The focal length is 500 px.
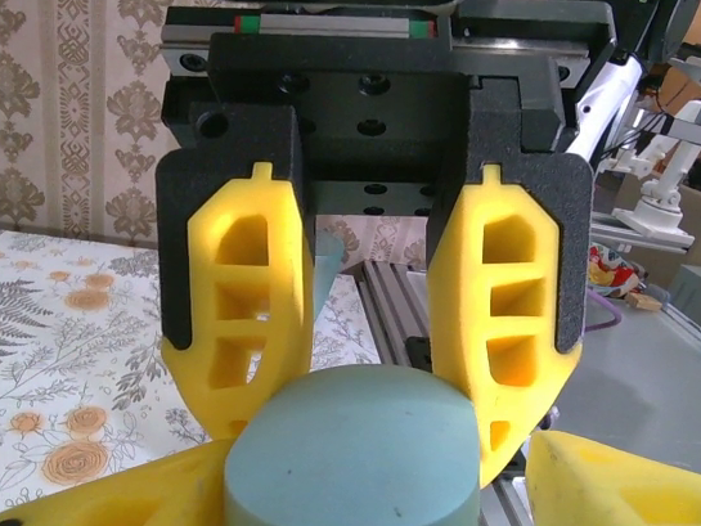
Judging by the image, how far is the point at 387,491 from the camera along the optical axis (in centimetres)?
6.6

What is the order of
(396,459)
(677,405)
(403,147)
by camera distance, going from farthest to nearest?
(677,405)
(403,147)
(396,459)

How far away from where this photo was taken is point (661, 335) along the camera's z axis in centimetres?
77.0

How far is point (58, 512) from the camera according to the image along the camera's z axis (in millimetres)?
67

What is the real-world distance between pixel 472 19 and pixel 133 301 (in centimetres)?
51.7

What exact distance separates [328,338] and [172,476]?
0.489 metres

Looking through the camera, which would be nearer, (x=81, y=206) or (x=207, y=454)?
(x=207, y=454)

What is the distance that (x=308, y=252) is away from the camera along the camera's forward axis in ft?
0.388

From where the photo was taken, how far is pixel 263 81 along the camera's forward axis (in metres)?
0.102

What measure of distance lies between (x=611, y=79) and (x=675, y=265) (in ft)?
7.708

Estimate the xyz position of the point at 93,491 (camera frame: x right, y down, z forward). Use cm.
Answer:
(-3.6, 3.2, 7.1)

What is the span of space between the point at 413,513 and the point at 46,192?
73.0 cm

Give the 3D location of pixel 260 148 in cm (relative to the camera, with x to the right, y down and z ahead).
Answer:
(-1.7, -2.2, 9.6)

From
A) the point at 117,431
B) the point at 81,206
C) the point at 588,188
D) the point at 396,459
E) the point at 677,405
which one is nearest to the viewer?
the point at 396,459

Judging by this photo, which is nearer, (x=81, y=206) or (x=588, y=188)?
(x=588, y=188)

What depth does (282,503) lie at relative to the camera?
0.064 meters

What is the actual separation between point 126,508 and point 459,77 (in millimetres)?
93

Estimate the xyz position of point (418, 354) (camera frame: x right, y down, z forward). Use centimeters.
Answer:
(7.6, 10.2, 55.2)

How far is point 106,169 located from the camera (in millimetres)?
659

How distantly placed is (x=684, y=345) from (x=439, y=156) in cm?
82.0

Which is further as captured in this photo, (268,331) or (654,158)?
(654,158)

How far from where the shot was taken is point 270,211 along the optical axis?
9.5 cm

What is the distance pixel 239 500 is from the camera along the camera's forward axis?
0.216ft
